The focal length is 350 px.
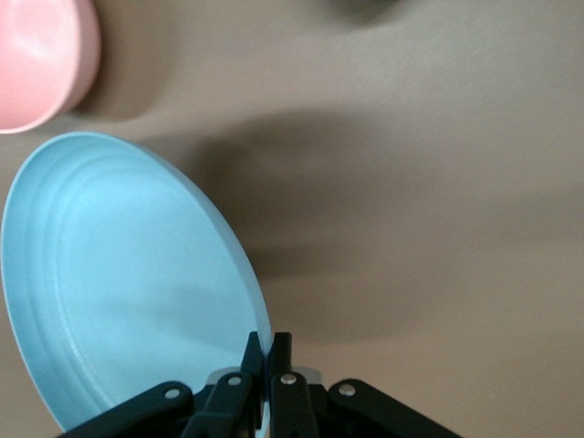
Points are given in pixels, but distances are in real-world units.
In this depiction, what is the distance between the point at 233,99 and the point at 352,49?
0.093 meters

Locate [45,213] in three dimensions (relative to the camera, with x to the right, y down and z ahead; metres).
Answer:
(-0.150, -0.004, 0.210)

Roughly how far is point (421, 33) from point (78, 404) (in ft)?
1.090

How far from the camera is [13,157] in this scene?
30.4 cm

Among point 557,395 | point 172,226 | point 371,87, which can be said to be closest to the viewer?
point 172,226

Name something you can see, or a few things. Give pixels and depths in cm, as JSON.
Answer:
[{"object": "blue plate", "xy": [128, 292], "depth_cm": 21.1}]

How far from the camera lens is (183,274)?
18.6 centimetres

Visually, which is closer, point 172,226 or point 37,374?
point 172,226

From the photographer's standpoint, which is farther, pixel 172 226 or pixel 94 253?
pixel 94 253

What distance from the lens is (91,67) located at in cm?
24.3

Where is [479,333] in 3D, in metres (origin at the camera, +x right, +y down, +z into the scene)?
(0.159, 0.097, 0.301)

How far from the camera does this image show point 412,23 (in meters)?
0.234

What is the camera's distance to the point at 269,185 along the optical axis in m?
0.283

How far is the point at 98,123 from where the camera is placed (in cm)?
28.4

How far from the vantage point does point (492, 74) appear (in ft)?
0.779

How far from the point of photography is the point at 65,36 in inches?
10.19

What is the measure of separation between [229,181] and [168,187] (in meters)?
0.115

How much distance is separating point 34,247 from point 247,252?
5.90 inches
